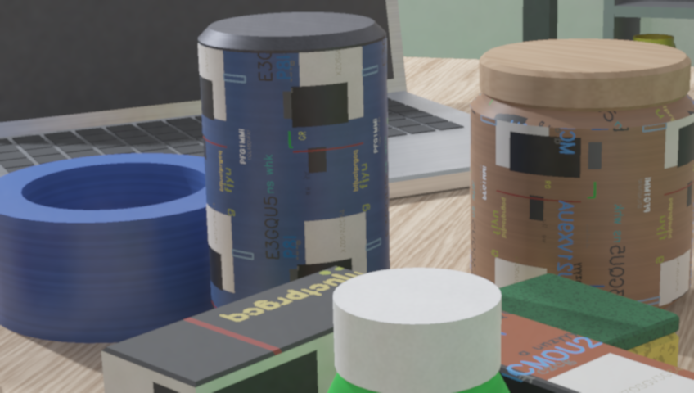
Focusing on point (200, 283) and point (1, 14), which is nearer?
point (200, 283)

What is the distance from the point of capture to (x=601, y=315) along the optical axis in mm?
471

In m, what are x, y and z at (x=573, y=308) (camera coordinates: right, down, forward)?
(0.079, 0.039, 0.479)

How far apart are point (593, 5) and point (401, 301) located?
3714mm

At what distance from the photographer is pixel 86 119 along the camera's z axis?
84.5cm

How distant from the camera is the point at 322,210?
46.8cm

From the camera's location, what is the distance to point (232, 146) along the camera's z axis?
468 millimetres

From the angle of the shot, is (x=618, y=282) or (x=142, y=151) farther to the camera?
(x=142, y=151)

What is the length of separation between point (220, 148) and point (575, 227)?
0.140m

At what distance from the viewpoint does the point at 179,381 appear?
0.892 feet

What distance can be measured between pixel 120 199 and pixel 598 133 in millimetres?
218

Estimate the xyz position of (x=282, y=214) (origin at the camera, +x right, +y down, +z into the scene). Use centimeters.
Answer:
(-2.2, 0.6, 46.8)

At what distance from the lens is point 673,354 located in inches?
18.54

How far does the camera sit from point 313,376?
0.293 metres

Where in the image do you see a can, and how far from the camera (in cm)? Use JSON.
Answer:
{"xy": [294, 148], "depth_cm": 46.1}

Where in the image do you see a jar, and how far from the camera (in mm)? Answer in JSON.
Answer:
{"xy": [584, 166], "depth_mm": 511}

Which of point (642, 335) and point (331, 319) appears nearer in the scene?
point (331, 319)

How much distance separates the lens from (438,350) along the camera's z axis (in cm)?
23.4

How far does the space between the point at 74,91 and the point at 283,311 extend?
0.563m
